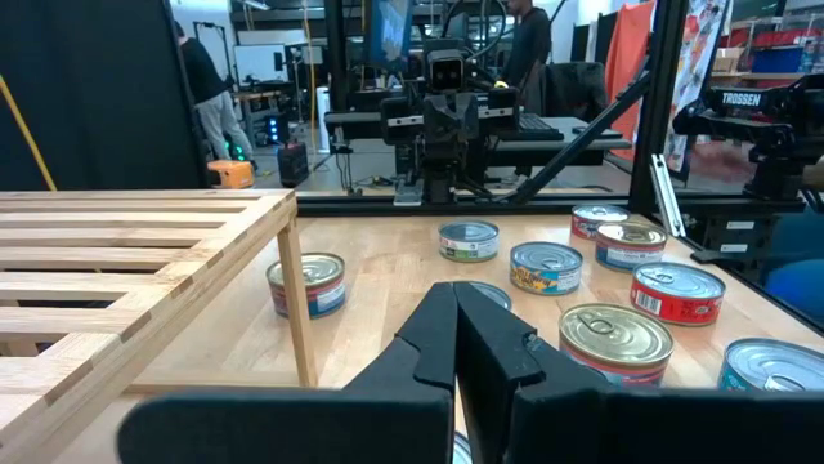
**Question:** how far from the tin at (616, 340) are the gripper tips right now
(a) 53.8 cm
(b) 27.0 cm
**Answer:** (b) 27.0 cm

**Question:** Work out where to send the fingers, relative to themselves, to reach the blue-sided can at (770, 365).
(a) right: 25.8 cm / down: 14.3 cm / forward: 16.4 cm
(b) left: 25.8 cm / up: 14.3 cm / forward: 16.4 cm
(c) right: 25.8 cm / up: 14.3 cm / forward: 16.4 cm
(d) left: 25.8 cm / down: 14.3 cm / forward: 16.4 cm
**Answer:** (a) right: 25.8 cm / down: 14.3 cm / forward: 16.4 cm

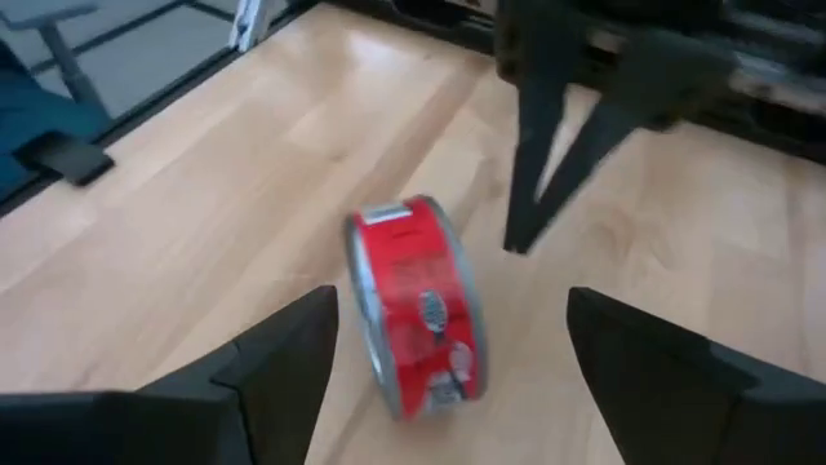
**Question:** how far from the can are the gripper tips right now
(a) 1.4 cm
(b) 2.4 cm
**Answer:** (b) 2.4 cm

